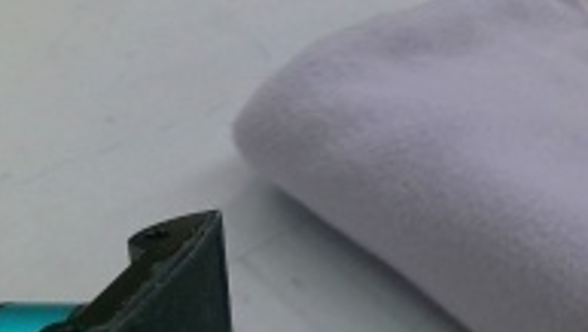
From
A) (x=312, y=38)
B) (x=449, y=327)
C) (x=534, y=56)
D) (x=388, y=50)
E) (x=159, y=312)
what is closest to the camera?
(x=159, y=312)

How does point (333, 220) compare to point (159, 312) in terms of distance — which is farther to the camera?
point (333, 220)

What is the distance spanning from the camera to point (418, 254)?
163mm

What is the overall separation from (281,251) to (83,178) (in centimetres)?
6.2

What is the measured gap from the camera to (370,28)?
0.653ft

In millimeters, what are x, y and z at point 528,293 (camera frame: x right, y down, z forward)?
(55, 30, 147)

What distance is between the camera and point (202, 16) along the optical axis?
0.291 m

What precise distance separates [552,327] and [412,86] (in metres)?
0.077

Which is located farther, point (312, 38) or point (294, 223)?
point (312, 38)

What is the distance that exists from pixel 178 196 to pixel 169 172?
1.2cm

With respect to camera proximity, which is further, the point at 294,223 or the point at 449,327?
the point at 294,223

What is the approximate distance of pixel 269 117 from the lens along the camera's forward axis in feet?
0.596

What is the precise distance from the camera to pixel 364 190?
6.62 inches

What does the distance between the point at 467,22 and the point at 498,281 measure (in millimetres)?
106

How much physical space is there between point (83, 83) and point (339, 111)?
10.7cm

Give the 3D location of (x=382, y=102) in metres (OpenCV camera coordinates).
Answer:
(0.024, -0.017, 0.176)

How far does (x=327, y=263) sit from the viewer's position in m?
0.189

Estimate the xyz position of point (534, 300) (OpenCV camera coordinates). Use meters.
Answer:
(0.056, 0.031, 0.146)

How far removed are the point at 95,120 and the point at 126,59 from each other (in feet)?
0.129

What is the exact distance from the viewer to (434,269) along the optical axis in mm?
161

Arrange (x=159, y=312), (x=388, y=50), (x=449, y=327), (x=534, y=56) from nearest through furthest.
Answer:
(x=159, y=312) → (x=449, y=327) → (x=388, y=50) → (x=534, y=56)

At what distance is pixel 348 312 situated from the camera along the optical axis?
0.175 metres

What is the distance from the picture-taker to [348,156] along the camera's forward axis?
17.0 cm
